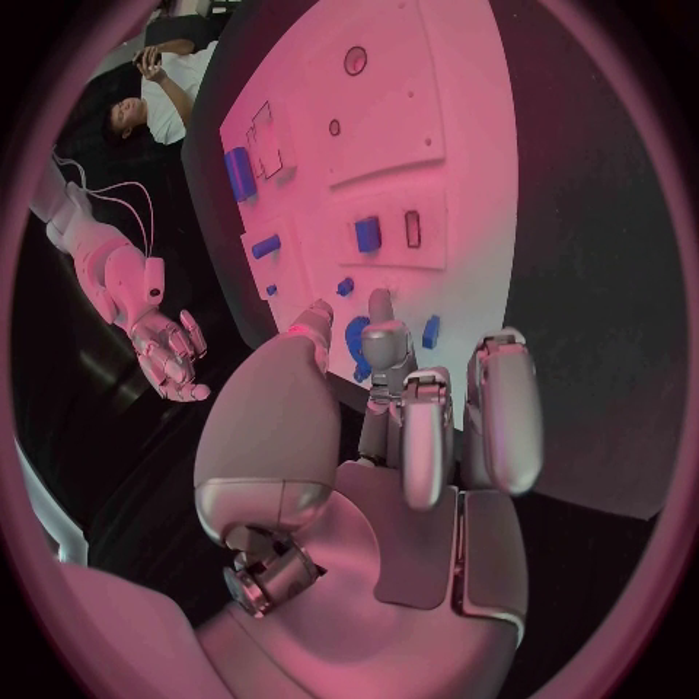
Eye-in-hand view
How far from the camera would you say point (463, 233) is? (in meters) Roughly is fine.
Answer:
0.13
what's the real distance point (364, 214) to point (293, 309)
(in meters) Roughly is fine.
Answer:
0.19
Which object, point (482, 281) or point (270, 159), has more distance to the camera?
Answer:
point (270, 159)
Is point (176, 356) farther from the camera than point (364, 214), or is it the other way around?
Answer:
point (176, 356)
